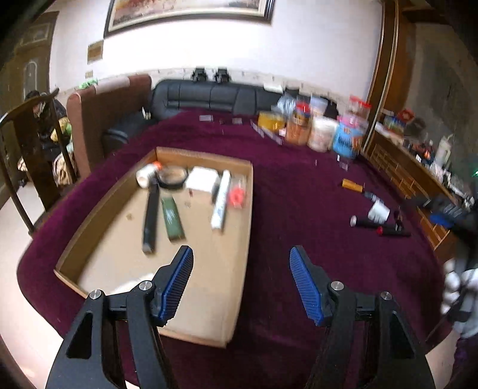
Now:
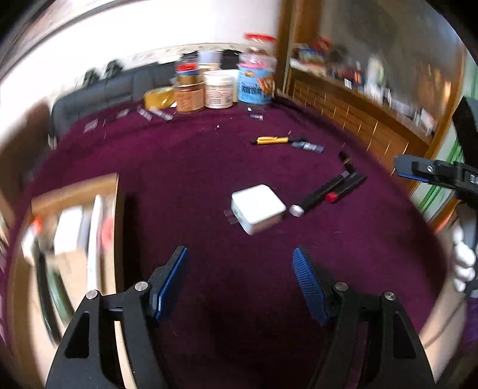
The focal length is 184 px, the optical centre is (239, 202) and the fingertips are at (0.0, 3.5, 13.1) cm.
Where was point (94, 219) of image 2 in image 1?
[224, 183]
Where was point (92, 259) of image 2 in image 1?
[220, 207]
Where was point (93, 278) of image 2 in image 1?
[219, 219]
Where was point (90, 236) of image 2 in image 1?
[218, 192]
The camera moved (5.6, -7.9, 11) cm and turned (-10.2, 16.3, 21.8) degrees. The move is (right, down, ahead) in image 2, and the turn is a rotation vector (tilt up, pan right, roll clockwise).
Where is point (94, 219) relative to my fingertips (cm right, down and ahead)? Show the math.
Same point in image 1: (224, 183)
Lens distortion: too large to triangulate
Estimated depth ≈ 18.7 cm
Right of the camera ≈ -19.2 cm
Down from the camera ≈ 2.3 cm
From the fingertips = (right, down, depth) - fingertips = (-19.2, 2.3, 18.7) - (0.0, 3.5, 13.1) = (-19.2, -1.2, 5.6) cm
Would closing now pinch that exact spot? no
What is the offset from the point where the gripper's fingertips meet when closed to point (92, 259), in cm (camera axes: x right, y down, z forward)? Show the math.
Same point in image 1: (220, 207)
Lens distortion: too large to triangulate
Estimated depth ≈ 15.1 cm
Right of the camera ≈ -16.7 cm
Down from the camera ≈ 6.5 cm
From the fingertips = (right, down, depth) - fingertips = (-16.7, 6.5, 15.1) - (0.0, 3.5, 13.1) = (-16.7, 3.0, 2.0) cm
Would closing now pinch that exact spot? no
